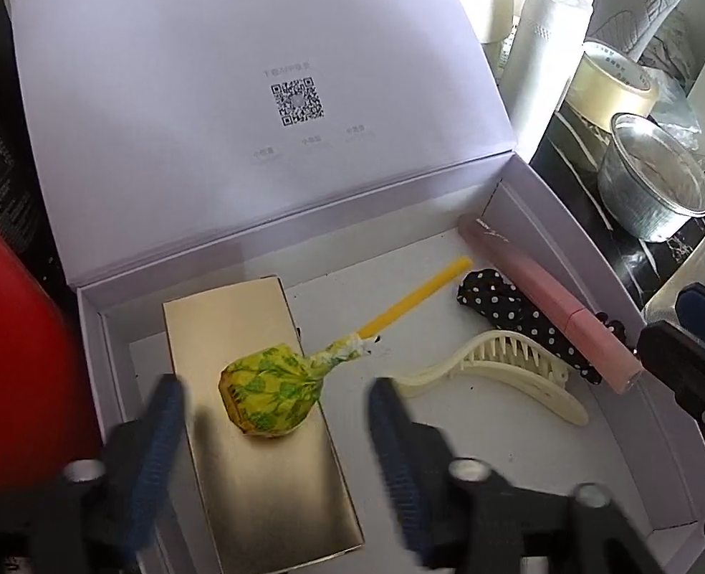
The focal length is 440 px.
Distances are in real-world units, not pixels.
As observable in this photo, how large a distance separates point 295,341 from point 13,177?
0.517 feet

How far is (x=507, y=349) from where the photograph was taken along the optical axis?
0.20 m

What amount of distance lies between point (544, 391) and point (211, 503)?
0.16m

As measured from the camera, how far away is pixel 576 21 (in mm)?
194

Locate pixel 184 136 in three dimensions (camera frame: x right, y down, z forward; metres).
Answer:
(-0.065, -0.059, 0.157)

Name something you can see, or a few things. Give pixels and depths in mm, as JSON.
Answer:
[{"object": "cream hair clip", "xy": [496, 367], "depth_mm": 196}, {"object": "pink tube", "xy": [554, 297], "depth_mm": 190}, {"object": "gold carton", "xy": [274, 502], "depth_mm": 120}, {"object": "lollipop", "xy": [267, 392], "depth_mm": 112}, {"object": "box lid", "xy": [244, 1], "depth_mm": 160}]

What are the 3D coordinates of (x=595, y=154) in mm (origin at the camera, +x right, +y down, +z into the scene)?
(212, -107, 322)

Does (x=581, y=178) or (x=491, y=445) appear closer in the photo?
(x=491, y=445)

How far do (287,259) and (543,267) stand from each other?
5.38 inches

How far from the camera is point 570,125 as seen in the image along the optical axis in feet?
1.11

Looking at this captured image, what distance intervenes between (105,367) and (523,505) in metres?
0.15

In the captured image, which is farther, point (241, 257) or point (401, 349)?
point (401, 349)

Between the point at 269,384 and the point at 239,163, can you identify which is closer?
the point at 269,384

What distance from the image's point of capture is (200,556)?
0.15m

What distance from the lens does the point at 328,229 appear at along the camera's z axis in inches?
7.63

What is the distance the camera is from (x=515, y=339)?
201 mm

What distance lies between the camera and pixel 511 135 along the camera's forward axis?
0.698 feet

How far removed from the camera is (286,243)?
0.19m
